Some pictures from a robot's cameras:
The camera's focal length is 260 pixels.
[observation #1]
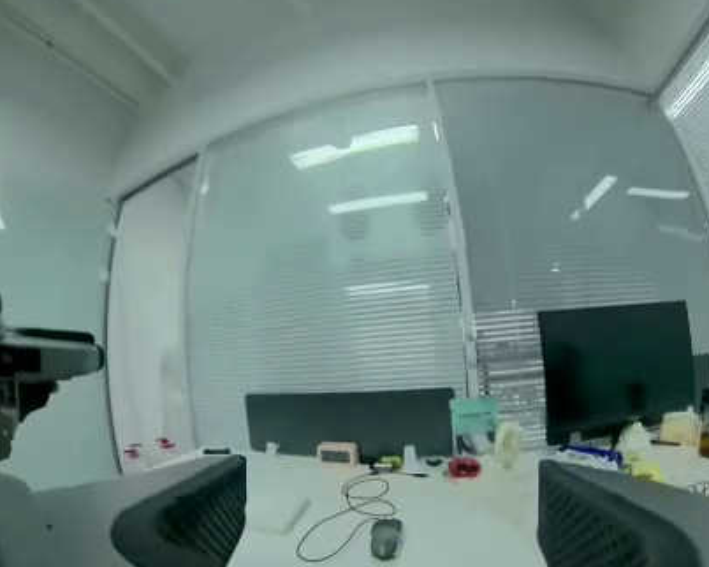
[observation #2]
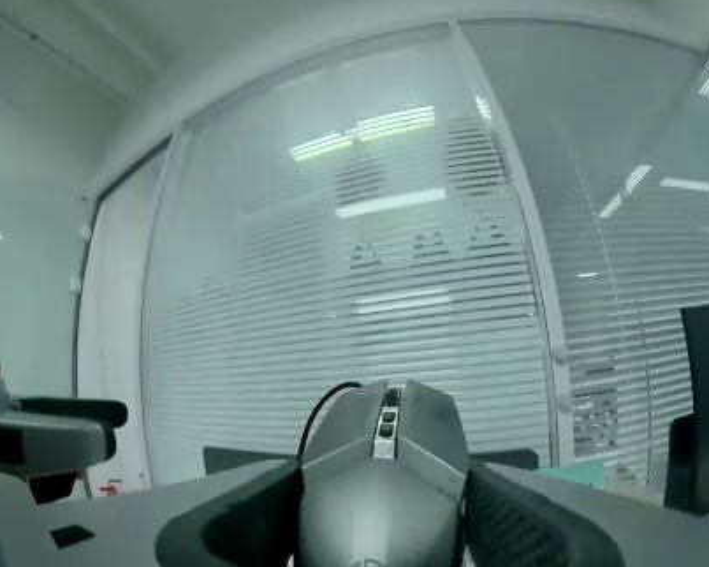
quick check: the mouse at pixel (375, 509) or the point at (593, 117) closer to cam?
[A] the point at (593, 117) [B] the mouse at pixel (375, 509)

[B] the mouse at pixel (375, 509)

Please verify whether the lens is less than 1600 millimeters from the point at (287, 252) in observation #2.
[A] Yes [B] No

[A] Yes

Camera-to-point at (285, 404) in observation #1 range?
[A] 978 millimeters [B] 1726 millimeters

[A] 978 millimeters

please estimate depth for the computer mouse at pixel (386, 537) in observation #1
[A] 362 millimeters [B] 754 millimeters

[A] 362 millimeters

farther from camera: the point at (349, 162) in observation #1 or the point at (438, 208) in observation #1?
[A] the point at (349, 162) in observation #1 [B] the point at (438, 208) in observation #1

[A] the point at (349, 162) in observation #1

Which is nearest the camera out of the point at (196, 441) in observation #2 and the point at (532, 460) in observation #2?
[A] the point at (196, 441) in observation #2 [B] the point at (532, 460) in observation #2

[B] the point at (532, 460) in observation #2

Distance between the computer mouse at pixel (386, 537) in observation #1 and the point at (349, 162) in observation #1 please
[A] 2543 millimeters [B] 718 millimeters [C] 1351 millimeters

[C] 1351 millimeters

